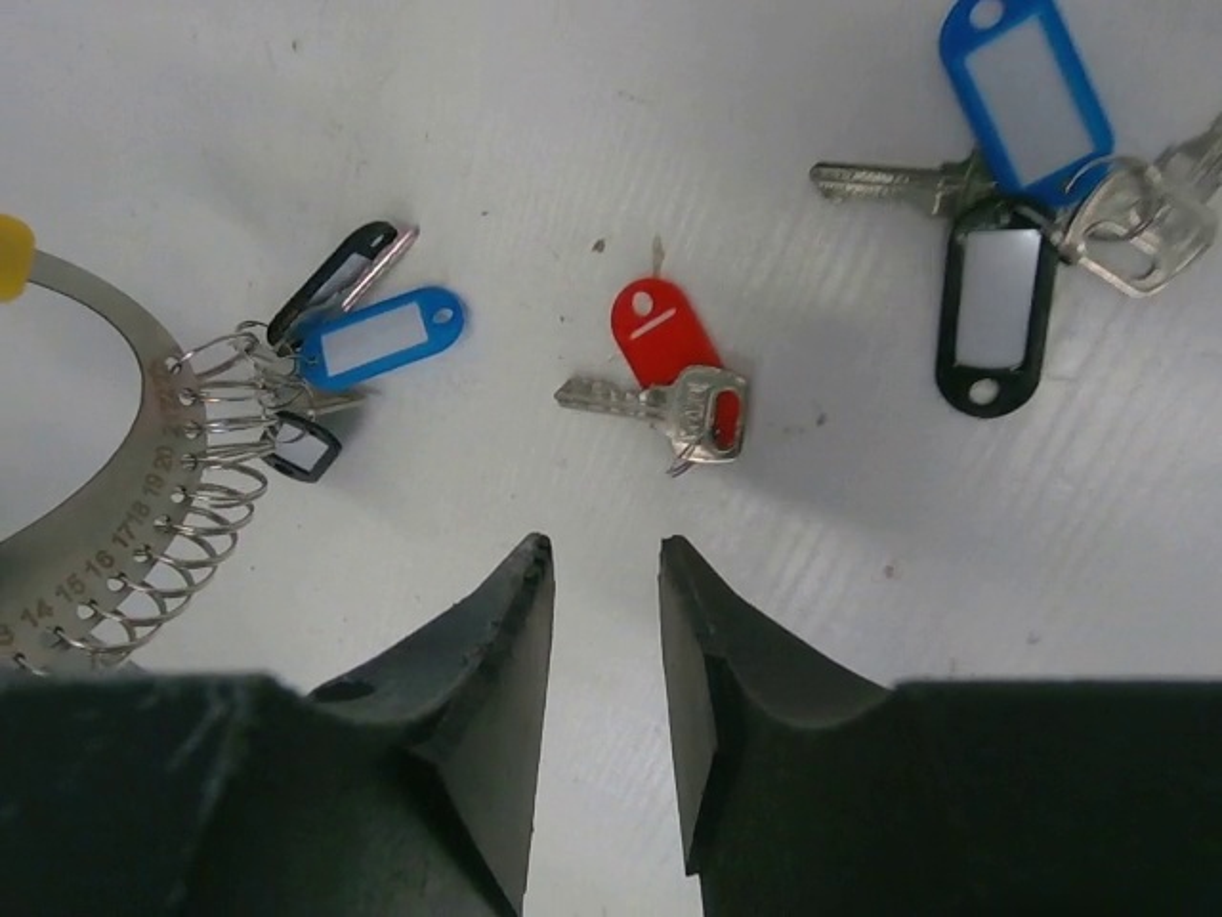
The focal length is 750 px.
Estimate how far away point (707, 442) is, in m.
0.195
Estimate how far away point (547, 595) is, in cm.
12.9
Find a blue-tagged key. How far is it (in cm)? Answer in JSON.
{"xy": [1024, 90], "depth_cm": 15.2}
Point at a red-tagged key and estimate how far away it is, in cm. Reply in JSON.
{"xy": [659, 333], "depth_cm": 19.4}
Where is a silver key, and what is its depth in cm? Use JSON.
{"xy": [948, 190], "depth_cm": 16.2}
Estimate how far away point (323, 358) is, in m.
0.225
